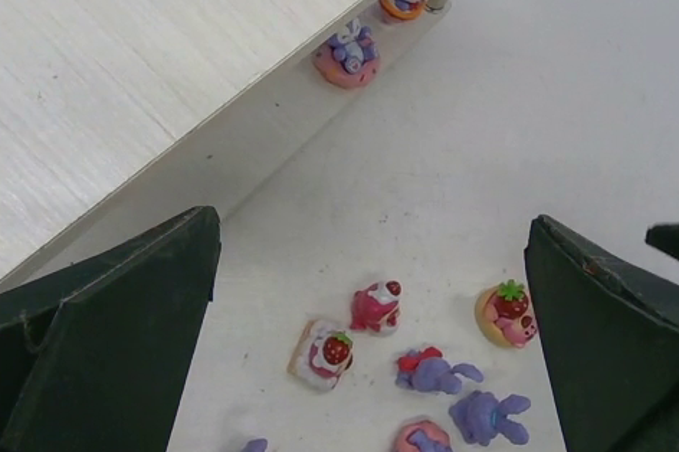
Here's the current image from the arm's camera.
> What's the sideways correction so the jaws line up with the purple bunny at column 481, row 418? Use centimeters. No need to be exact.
right: 8 cm
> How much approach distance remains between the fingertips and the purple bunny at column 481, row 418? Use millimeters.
about 54 mm
